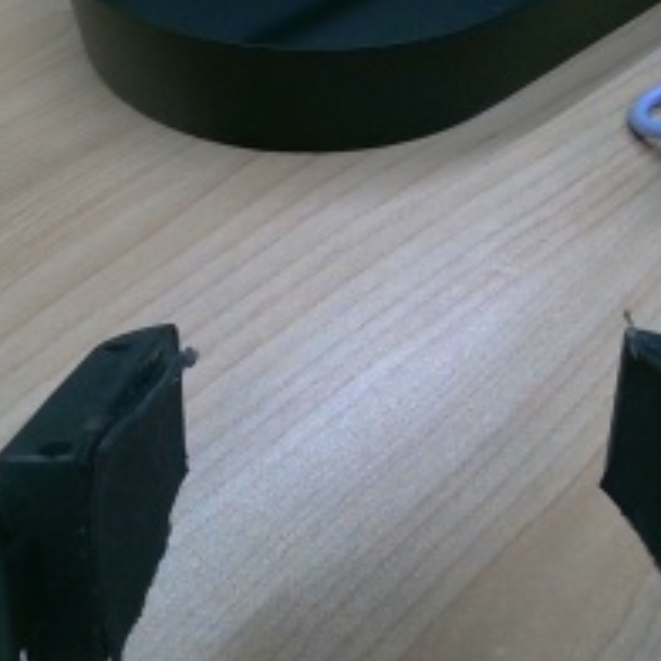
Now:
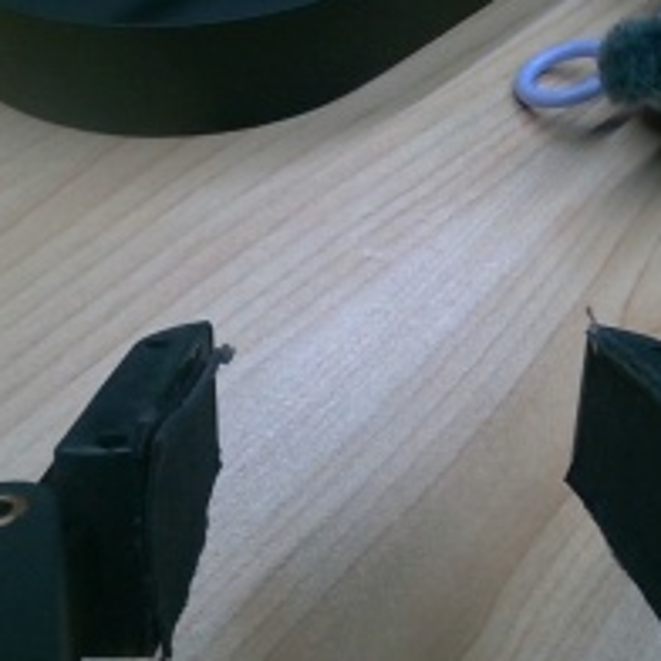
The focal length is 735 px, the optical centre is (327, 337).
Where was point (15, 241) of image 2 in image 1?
[164, 242]
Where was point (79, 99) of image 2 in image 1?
[223, 114]
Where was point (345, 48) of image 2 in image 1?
[472, 76]
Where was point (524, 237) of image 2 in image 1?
[645, 259]
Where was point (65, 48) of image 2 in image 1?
[219, 67]
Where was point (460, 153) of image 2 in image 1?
[579, 178]
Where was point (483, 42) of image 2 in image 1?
[596, 75]
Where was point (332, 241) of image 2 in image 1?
[461, 255]
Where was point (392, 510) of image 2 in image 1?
[531, 508]
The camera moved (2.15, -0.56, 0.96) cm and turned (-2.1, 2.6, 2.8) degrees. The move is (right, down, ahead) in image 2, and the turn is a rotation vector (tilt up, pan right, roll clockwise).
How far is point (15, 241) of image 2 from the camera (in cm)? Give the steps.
In image 1: (164, 242)
Lens distortion: small
With the camera's turn undone = (164, 242) rotated by (2.1, -2.6, -2.8) degrees = (122, 222)
Parallax in x = 122 - 15 = 107 px
Pixels from centre = 122 - 327 = -205 px
Depth = (focal length * move right - pixels from centre * move ahead) / parallax = (735 * 2.15 - (-205) * 0.96) / 107 = (1580.25 - (-196.8)) / 107 = 1777.05 / 107 = 16.6 cm
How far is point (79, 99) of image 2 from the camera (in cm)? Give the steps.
In image 1: (223, 114)
Lens distortion: small
With the camera's turn undone = (223, 114) rotated by (2.1, -2.6, -2.8) degrees = (176, 89)
Parallax in x = 176 - 79 = 97 px
Pixels from centre = 176 - 327 = -151 px
Depth = (focal length * move right - pixels from centre * move ahead) / parallax = (735 * 2.15 - (-151) * 0.96) / 97 = (1580.25 - (-144.96)) / 97 = 1725.21 / 97 = 17.8 cm
